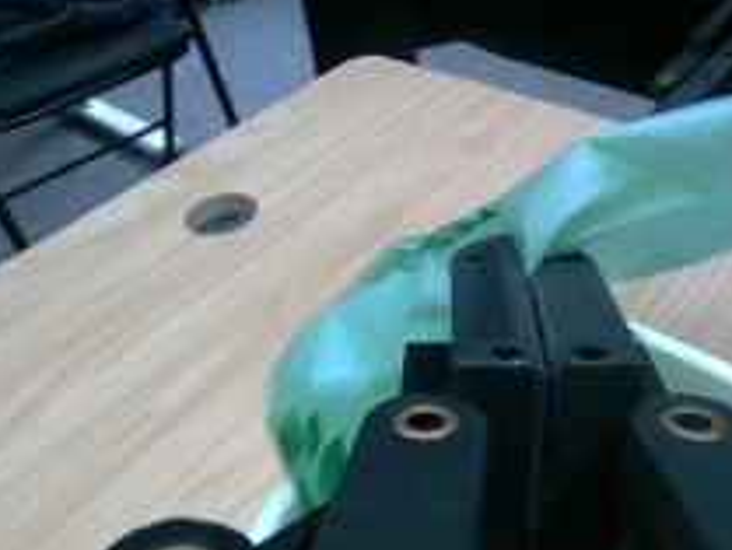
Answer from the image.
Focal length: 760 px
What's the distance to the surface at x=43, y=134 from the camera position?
197.4 centimeters

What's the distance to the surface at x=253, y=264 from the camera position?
49.5 centimeters

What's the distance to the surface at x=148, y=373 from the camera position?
43.5 centimeters

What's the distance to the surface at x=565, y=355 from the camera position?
7.8 centimeters

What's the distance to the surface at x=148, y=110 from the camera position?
193.5 centimeters

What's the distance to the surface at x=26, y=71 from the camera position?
119.3 centimeters

